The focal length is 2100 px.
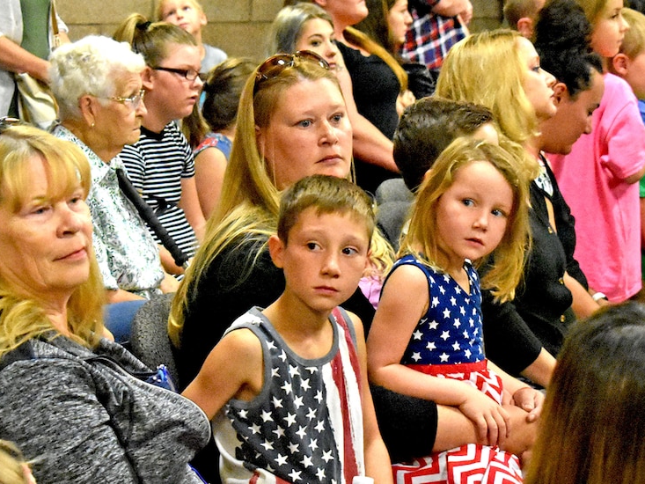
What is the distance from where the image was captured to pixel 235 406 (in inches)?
162

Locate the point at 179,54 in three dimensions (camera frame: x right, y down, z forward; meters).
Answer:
(-0.57, -0.75, 8.35)

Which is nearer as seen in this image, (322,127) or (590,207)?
(322,127)

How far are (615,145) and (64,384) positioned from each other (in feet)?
17.9

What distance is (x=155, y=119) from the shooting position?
8332mm

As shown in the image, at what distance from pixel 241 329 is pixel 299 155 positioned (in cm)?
97

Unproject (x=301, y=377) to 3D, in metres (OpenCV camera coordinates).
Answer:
(-0.04, 0.27, 4.16)

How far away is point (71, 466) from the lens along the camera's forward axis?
3.44 metres

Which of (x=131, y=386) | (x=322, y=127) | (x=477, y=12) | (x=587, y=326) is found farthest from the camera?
(x=477, y=12)

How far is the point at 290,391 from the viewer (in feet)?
13.5

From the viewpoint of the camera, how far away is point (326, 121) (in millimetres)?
5039

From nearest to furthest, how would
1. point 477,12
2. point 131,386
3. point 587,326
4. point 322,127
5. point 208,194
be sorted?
1. point 587,326
2. point 131,386
3. point 322,127
4. point 208,194
5. point 477,12

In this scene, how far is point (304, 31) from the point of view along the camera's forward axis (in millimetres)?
8515

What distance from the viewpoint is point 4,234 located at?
3.77 metres

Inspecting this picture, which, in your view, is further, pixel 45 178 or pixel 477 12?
pixel 477 12

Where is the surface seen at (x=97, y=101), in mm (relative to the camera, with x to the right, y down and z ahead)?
(-729, -455, 6792)

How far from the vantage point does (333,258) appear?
418 cm

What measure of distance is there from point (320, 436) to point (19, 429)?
94 centimetres

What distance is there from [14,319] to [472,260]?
6.17ft

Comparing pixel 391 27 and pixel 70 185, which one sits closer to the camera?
pixel 70 185

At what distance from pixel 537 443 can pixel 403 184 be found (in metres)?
3.60

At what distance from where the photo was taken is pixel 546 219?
254 inches

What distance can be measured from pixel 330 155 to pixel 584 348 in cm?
214
